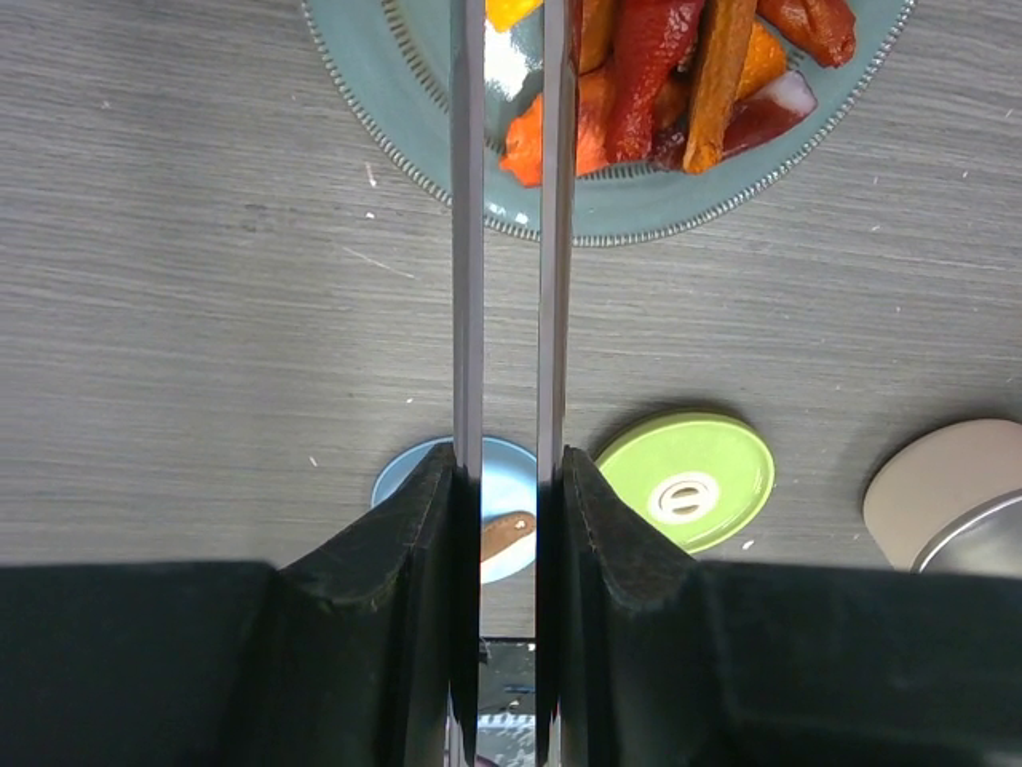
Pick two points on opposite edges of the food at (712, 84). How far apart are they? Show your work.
Real size ~ 1.4 cm
Edges: (694, 81), (737, 89)
Size in pixels = sqrt((737 - 694)**2 + (89 - 81)**2) = 44 px
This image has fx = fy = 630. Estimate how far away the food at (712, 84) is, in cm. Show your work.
Distance from the camera = focal length * real size / size in pixels = 630 * 1.4 / 44 = 20.0 cm
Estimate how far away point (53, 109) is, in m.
0.235
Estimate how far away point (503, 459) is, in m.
0.345
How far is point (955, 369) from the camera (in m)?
0.355
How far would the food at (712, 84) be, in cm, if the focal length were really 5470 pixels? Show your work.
Distance from the camera = focal length * real size / size in pixels = 5470 * 1.4 / 44 = 174.0 cm
